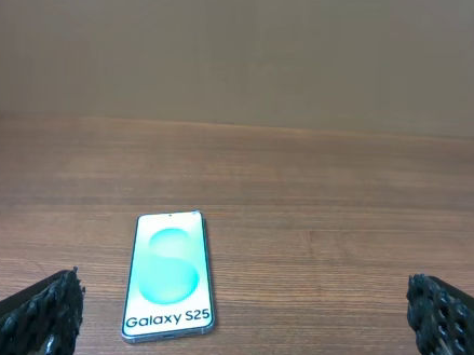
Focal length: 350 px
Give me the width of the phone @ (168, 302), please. 6.9 cm
